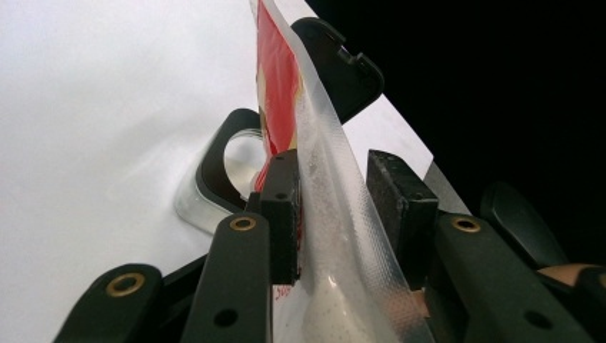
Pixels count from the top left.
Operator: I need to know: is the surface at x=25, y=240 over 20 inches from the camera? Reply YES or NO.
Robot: NO
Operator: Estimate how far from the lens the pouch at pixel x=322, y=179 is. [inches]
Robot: 3.6 inches
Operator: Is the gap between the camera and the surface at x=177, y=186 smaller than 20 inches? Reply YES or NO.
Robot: YES
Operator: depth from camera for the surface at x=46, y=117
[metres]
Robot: 0.226 metres
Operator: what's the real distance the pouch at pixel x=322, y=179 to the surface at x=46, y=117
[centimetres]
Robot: 24.0 centimetres
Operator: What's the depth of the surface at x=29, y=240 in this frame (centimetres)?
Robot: 19.9 centimetres
